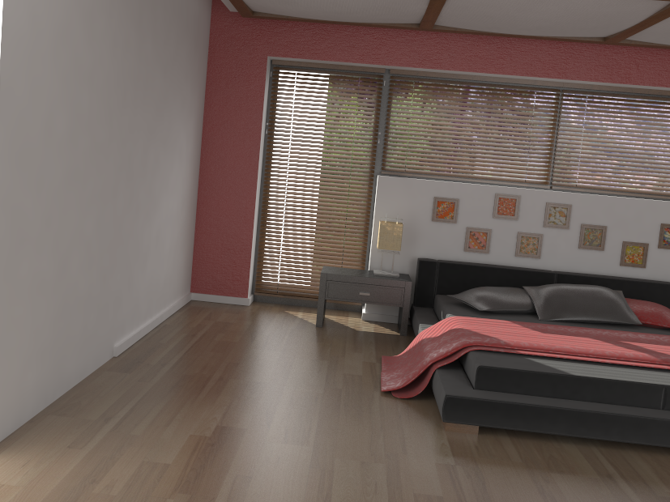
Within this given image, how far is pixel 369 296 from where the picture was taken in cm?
553

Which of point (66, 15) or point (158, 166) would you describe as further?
point (158, 166)

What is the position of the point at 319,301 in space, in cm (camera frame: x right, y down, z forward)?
(-12, 39, 554)

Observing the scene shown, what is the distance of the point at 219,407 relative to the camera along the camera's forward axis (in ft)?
11.7

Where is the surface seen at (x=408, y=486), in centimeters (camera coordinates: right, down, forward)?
(29, 94, 291)

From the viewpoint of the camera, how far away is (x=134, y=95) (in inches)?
163

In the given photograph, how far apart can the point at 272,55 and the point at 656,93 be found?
317cm

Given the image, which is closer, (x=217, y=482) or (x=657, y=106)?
(x=217, y=482)

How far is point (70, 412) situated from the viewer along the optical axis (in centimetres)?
331

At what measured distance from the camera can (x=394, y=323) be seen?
5974 millimetres

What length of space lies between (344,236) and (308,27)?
177 centimetres

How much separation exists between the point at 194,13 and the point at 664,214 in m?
4.00

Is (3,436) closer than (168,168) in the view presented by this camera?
Yes

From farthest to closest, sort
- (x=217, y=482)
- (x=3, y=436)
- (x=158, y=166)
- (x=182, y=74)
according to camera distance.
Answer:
(x=182, y=74), (x=158, y=166), (x=3, y=436), (x=217, y=482)

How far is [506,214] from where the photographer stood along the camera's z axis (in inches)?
230

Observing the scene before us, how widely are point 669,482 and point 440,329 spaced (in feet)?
5.50

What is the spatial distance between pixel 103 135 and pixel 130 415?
56.9 inches

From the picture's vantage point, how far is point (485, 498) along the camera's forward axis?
2.87 meters

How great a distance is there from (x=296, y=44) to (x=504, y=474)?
3955 millimetres

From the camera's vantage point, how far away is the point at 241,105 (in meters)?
5.94

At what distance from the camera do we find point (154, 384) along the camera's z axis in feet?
12.6

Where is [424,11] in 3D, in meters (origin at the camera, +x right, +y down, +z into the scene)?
(0.62, -1.67, 4.98)

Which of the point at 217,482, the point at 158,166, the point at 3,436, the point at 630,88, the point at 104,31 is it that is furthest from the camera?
the point at 630,88
